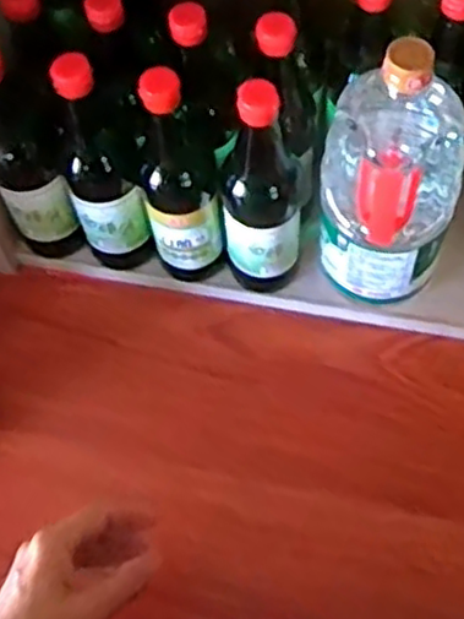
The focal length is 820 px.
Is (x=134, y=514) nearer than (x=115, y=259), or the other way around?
(x=134, y=514)

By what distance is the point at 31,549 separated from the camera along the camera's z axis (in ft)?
1.833

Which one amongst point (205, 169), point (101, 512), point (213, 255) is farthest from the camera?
point (213, 255)

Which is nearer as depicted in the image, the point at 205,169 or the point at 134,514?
the point at 134,514

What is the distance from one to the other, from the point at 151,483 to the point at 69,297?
0.202m

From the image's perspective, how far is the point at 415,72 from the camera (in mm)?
526

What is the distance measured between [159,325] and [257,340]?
0.319 feet

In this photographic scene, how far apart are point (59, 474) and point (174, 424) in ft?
0.352

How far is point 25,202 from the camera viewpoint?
0.733 metres

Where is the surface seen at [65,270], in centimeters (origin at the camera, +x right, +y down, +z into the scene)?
(-16.9, -4.2, 84.8)

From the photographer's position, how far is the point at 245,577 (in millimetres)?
727

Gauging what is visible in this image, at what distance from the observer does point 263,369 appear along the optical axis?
0.783 metres

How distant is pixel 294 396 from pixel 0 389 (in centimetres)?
27.3

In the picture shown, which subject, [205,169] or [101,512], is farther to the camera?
[205,169]

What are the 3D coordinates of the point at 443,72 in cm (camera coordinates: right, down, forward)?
(18.0, -19.9, 66.3)

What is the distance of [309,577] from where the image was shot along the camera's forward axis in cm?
72.3

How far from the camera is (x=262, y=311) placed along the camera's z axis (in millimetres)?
801

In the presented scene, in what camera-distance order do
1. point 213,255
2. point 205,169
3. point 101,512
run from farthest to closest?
1. point 213,255
2. point 205,169
3. point 101,512

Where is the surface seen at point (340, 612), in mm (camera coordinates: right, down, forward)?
(90, 239, 711)

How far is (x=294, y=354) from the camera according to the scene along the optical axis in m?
0.785

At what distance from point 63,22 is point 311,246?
311 millimetres

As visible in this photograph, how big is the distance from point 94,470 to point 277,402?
0.559ft

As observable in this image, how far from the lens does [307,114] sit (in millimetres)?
685
